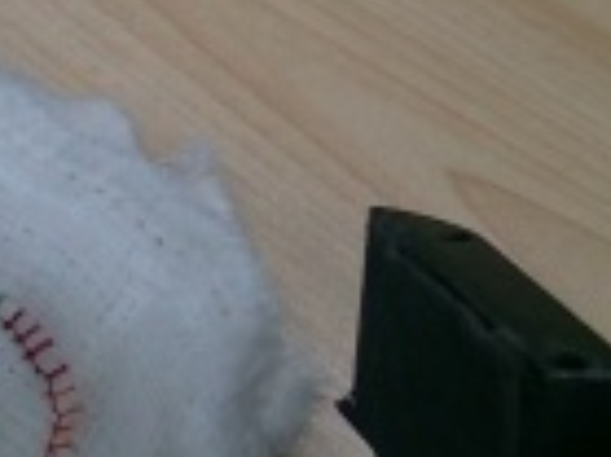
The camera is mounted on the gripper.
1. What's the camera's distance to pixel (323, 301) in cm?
13.7 centimeters
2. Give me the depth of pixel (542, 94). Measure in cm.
16.4 centimeters
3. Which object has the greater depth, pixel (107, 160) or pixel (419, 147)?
pixel (419, 147)
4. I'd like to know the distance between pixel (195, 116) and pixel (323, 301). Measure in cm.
3.4 centimeters
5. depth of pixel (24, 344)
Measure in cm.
9.5 centimeters
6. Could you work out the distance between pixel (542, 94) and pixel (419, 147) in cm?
2.4 centimeters
